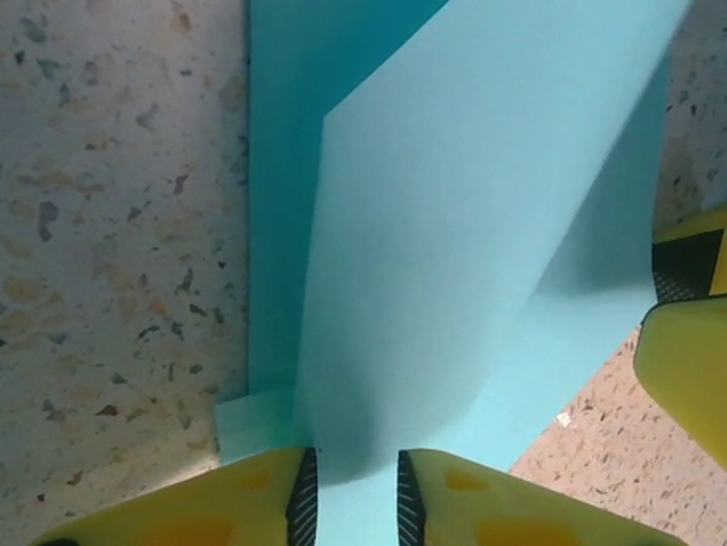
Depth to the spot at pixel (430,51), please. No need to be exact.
10 cm.
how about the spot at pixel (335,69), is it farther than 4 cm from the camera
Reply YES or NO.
YES.
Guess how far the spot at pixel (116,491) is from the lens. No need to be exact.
9 cm.
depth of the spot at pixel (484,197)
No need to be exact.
11 cm.
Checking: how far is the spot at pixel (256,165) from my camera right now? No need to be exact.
9 cm.
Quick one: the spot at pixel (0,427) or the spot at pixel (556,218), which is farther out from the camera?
The spot at pixel (556,218).
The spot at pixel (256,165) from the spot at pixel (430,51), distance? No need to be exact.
3 cm.
